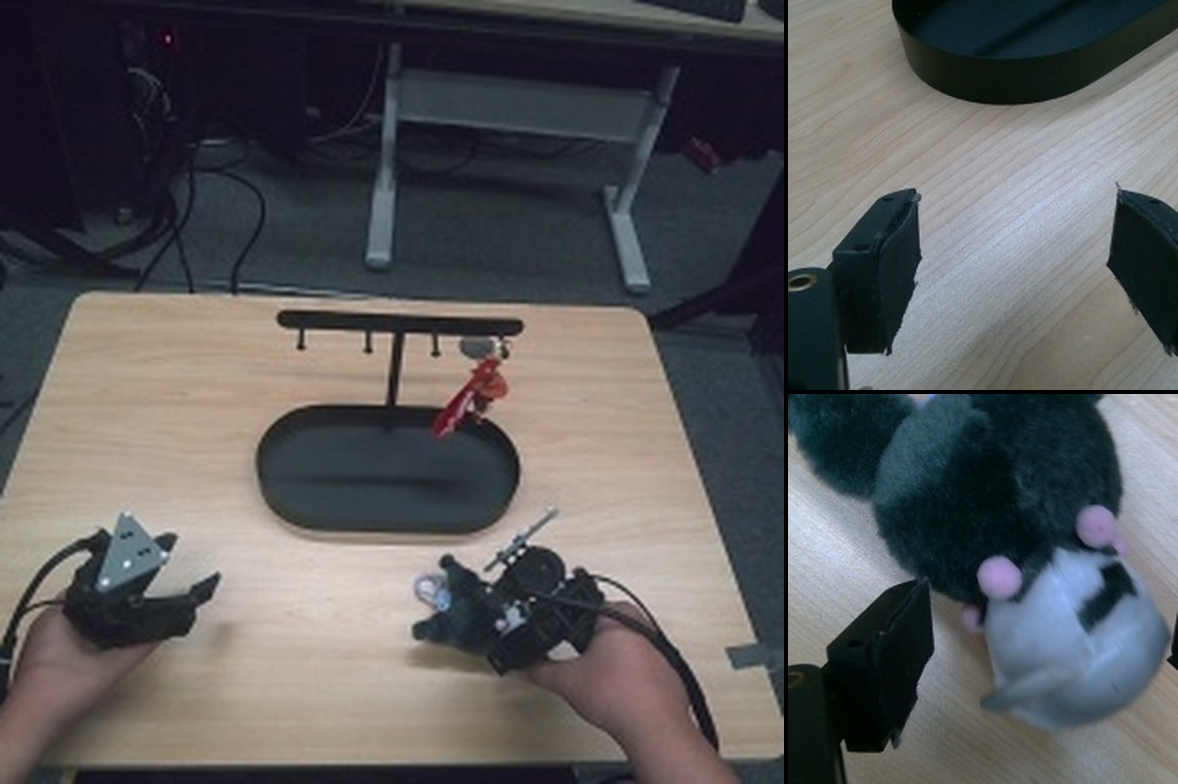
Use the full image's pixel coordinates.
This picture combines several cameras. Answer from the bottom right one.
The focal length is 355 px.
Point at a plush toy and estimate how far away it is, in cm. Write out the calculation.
Position in the image: (1021, 533)
Opposite edges: (909, 572), (1104, 423)
Apparent span = √((1104 - 909)² + (572 - 423)²) = 245 px
Real span ≈ 5.5 cm
Depth = focal length × real span / apparent span = 355 × 5.5 / 245 = 8.0 cm
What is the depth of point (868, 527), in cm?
12.9
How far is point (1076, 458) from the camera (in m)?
0.087
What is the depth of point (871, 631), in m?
0.068
